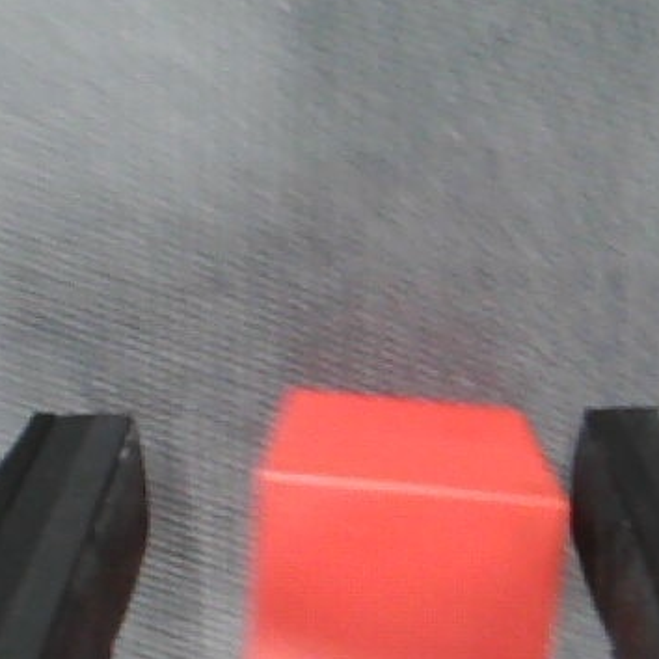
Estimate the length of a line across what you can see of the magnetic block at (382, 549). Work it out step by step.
True size ≈ 3.2 cm
Opposite edges: (255, 542), (562, 561)
Size in the image = √((562 − 255)² + (561 − 542)²) = 308 px
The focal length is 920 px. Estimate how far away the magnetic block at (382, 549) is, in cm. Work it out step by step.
Depth = focal length × true size / size in the image = 920 × 3.2 / 308 = 9.6 cm
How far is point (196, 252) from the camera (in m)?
0.125
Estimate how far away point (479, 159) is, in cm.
12.3
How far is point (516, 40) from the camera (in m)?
0.122
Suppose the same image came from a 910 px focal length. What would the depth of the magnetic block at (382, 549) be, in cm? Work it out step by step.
Depth = focal length × true size / size in the image = 910 × 3.2 / 308 = 9.5 cm
